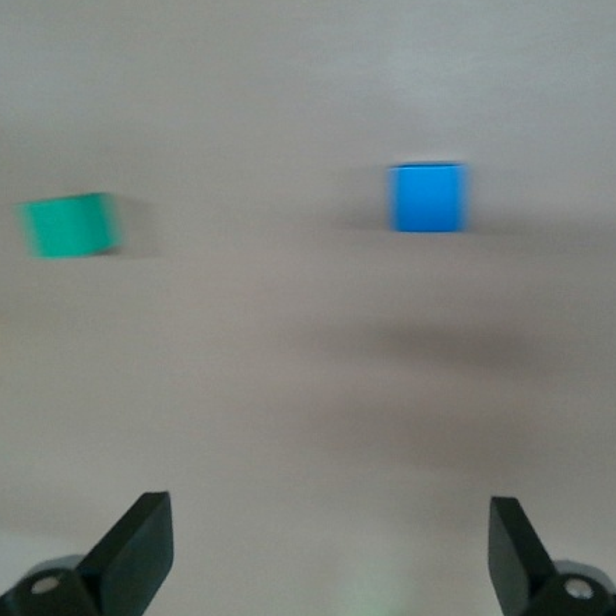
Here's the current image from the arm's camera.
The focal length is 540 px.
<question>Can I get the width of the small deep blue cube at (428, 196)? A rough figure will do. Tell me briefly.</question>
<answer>About 5 cm.</answer>
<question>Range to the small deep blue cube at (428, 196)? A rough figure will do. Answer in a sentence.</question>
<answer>I'd estimate 40 cm.</answer>
